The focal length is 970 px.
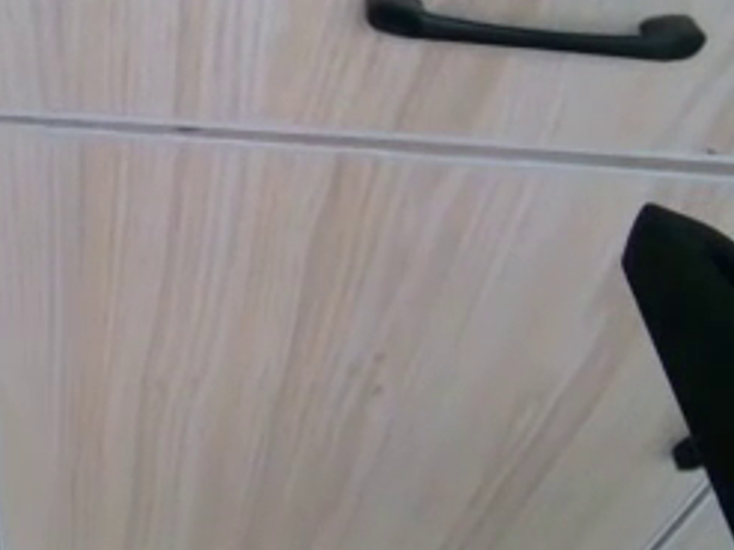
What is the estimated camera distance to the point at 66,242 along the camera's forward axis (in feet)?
1.354

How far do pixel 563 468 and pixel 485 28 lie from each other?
0.989ft

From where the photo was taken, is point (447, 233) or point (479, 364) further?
point (479, 364)

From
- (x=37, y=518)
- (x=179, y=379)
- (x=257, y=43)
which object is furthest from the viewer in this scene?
(x=37, y=518)

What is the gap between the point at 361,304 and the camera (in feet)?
1.500

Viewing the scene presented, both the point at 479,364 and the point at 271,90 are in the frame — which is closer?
the point at 271,90

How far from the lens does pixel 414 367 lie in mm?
494

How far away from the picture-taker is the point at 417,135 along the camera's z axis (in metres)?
0.389

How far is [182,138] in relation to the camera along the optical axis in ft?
1.239

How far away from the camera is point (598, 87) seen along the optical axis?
383 millimetres

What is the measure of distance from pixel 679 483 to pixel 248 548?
25.2 cm

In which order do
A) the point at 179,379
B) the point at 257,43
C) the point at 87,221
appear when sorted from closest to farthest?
the point at 257,43, the point at 87,221, the point at 179,379

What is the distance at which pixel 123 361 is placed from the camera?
47.4 cm

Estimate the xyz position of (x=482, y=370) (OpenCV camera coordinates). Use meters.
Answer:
(0.054, 0.046, 0.501)

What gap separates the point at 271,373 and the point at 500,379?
11.2 centimetres

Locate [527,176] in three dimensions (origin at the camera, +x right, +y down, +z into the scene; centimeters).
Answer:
(6.1, -3.9, 41.1)

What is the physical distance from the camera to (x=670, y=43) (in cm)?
35.5

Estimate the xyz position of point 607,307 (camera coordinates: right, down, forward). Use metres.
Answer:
(0.105, 0.015, 0.475)

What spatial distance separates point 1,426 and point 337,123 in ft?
0.873

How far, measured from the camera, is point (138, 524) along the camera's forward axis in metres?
0.594

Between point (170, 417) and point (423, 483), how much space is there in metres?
0.151

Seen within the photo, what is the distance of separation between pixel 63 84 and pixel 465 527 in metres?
0.379

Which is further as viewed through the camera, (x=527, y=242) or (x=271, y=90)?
(x=527, y=242)
